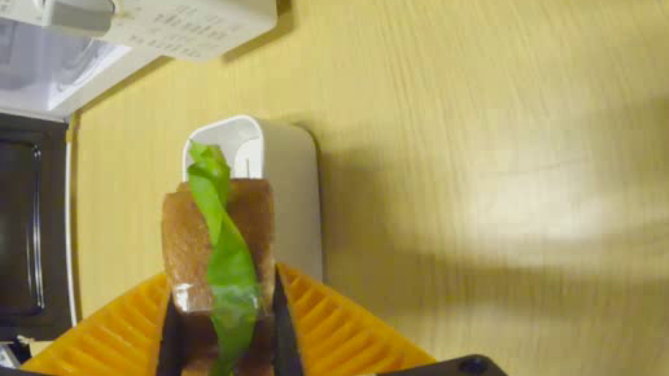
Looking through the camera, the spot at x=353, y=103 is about nine inches away.
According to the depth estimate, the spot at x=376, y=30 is nine inches from the camera.
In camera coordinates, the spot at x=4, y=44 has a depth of thirteen inches.
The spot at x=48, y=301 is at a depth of seventeen inches.
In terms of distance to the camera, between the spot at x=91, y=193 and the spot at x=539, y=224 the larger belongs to the spot at x=91, y=193.
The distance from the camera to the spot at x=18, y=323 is fifteen inches.
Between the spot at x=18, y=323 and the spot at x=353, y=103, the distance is nineteen inches.
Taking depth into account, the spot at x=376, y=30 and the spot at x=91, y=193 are sixteen inches apart.
